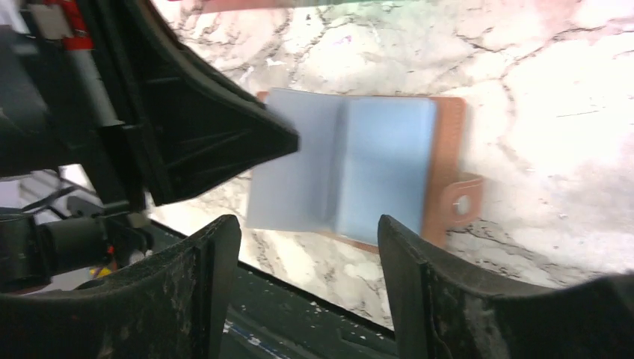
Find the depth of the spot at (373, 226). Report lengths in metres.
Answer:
0.214 metres
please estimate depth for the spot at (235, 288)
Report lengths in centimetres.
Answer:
30.4 centimetres
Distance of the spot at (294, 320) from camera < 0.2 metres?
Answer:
no
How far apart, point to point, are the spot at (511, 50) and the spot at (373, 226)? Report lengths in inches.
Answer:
5.1 inches
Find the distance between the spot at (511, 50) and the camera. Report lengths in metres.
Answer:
0.176 metres
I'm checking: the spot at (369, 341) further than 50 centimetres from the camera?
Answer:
no
